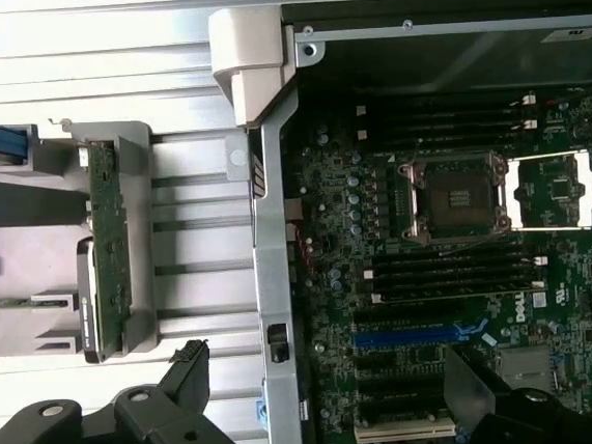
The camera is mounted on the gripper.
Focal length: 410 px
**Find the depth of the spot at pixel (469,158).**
It's roughly 34.9 centimetres from the lens.

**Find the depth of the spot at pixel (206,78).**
About 36.8 centimetres.

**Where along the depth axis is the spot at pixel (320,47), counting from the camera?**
Looks like 20.3 centimetres.

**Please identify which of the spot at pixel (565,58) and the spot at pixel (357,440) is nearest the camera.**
The spot at pixel (565,58) sits closer.

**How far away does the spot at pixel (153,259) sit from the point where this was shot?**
Roughly 37.2 centimetres.

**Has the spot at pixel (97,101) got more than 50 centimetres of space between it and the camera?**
No.

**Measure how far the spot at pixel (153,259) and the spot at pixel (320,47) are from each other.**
Around 25.2 centimetres, point to point.

